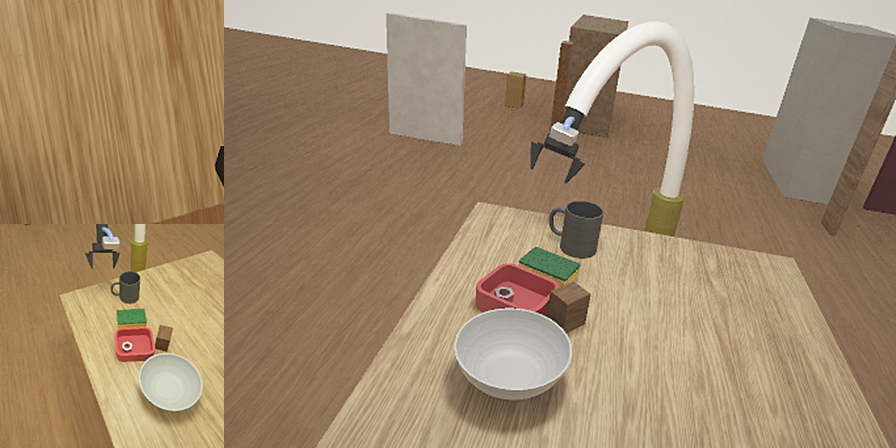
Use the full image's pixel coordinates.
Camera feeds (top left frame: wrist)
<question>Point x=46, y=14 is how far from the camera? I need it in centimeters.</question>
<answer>About 24.1cm from the camera.</answer>
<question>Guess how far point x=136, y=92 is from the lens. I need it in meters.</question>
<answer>Maybe 0.269m.</answer>
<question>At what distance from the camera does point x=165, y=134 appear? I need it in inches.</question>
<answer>Its depth is about 11.1in.</answer>
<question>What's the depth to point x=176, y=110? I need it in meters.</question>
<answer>The depth is 0.282m.</answer>
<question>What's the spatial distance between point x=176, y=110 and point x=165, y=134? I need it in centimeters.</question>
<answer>It comes to 1.7cm.</answer>
